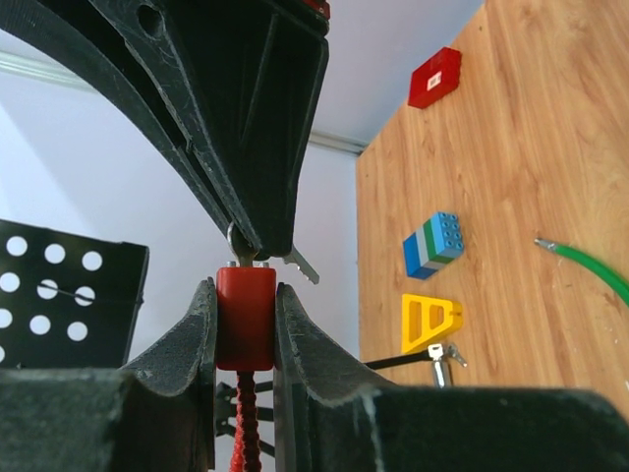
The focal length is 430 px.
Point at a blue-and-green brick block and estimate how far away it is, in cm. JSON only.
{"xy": [433, 245], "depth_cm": 61.6}
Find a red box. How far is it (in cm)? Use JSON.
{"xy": [433, 81], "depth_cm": 71.4}
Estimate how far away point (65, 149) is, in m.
0.889
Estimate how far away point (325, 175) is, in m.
1.027
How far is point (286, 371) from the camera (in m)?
0.080
